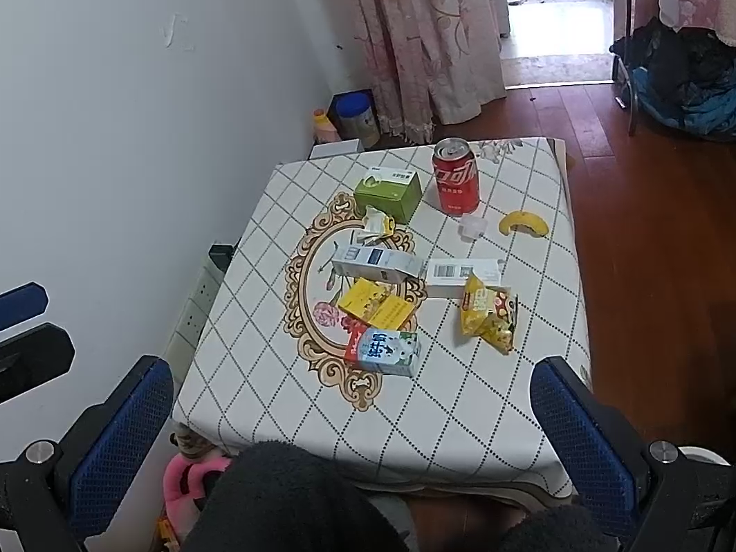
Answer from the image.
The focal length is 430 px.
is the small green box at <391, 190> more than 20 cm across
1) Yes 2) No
2
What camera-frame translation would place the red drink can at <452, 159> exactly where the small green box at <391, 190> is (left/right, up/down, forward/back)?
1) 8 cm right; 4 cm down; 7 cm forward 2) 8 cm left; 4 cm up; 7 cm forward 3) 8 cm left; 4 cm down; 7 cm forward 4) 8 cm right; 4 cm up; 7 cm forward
3
